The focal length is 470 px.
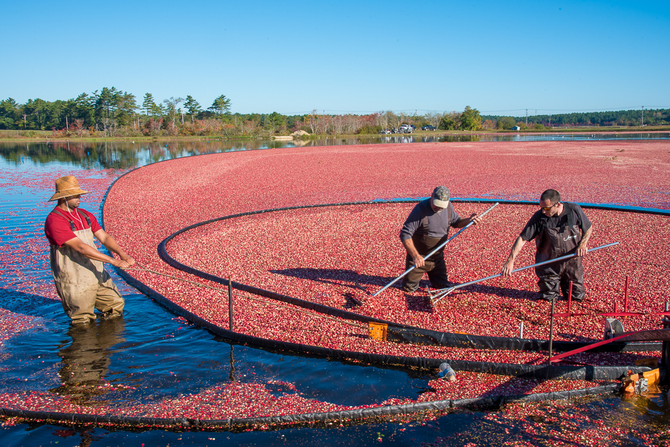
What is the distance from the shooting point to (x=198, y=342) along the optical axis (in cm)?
554

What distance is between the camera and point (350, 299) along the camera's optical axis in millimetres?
6316

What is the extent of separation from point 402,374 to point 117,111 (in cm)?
8057

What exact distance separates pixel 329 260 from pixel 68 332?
4.05 metres

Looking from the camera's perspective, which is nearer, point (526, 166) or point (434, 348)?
point (434, 348)

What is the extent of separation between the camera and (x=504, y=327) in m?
5.40

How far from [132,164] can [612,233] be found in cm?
2721

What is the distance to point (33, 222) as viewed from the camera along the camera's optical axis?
12359 mm

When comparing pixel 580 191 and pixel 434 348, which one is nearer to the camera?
pixel 434 348

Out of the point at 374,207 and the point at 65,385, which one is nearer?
the point at 65,385

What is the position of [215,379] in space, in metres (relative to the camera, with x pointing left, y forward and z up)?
(1.20, 4.67, -1.57)

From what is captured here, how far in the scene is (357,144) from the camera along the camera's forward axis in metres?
47.3

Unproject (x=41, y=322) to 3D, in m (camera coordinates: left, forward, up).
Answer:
(3.80, 6.05, -1.28)

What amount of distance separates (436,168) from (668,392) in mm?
18626

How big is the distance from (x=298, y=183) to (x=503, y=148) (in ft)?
73.9

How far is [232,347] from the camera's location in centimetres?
540

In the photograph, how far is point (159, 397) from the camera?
14.2 feet

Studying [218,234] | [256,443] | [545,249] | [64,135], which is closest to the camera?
[256,443]

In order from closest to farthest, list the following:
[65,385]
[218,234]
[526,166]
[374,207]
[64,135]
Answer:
[65,385] → [218,234] → [374,207] → [526,166] → [64,135]

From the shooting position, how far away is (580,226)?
5664mm

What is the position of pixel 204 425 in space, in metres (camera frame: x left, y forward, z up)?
(1.10, 3.94, -1.71)

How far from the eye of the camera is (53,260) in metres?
5.57

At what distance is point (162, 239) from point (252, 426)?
708 centimetres
